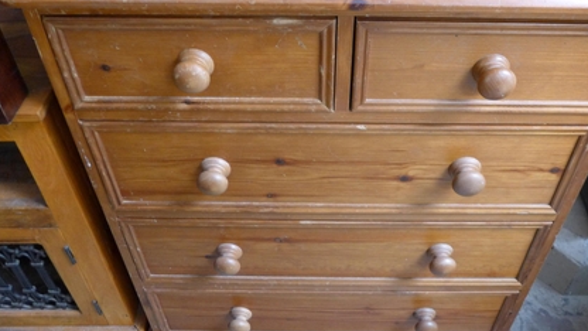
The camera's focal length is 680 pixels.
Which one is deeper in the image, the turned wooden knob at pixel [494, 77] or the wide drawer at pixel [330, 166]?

the wide drawer

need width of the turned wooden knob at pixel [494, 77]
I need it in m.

~0.049 m

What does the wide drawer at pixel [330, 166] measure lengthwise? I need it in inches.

~28.0 in

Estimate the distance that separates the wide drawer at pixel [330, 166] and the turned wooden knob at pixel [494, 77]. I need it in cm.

~29.2 cm

